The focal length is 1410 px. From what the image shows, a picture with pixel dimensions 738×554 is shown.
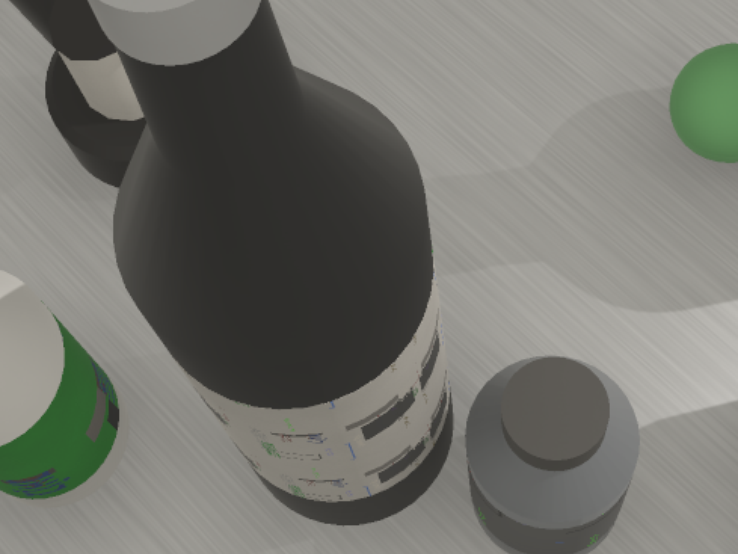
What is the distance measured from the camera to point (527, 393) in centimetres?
39.8

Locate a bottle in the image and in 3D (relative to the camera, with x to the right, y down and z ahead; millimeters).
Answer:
(550,458), at (50, 50, 391)

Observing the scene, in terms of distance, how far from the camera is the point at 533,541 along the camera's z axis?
1.467 feet

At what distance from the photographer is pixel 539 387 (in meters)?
0.40

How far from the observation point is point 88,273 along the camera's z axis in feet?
1.77

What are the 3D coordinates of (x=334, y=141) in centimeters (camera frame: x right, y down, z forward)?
(-0.7, -2.9, 29.7)

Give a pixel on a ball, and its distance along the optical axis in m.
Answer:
(731,103), 0.496 m

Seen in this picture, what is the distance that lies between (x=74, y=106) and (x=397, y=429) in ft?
0.66

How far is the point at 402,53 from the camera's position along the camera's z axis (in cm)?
56.1

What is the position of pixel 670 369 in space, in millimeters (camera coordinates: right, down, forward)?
(107, 33, 505)

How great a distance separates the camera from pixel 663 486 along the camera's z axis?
49.0 centimetres

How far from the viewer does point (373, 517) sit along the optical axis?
487mm

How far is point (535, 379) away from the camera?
1.311 ft
